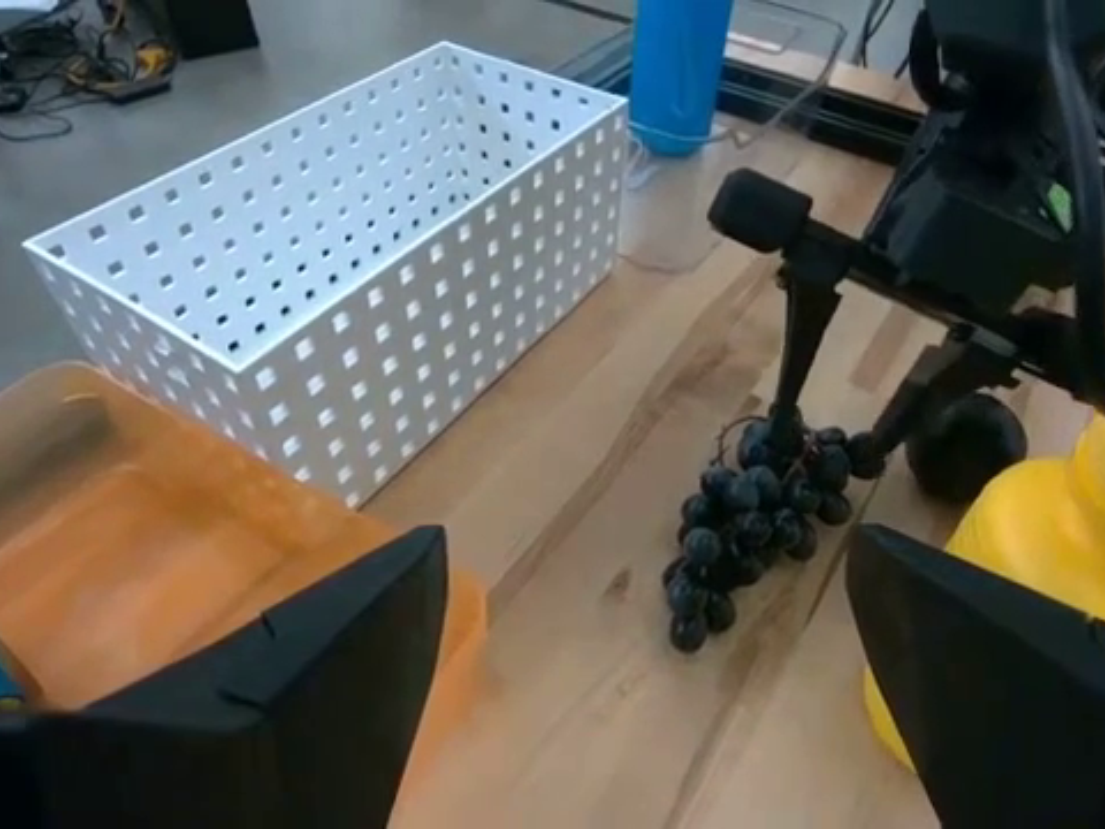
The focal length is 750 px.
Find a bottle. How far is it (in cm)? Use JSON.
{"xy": [666, 125], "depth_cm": 61.1}
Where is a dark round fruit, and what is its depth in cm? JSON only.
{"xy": [970, 445], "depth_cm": 37.0}
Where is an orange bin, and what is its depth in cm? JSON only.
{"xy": [113, 533], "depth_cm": 36.3}
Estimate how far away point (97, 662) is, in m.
0.320
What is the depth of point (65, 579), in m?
0.346
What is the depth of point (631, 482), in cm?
39.9
